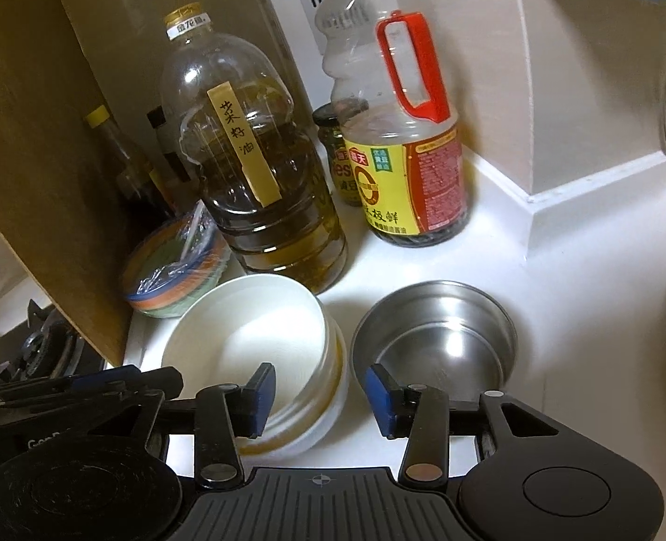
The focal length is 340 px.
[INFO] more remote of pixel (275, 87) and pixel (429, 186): pixel (429, 186)
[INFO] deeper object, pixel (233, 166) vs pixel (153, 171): pixel (153, 171)
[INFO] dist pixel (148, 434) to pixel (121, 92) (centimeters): 56.3
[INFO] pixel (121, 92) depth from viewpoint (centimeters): 42.7
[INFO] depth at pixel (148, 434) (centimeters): 6.3
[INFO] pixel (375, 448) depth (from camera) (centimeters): 22.3
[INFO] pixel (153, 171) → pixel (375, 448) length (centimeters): 43.9
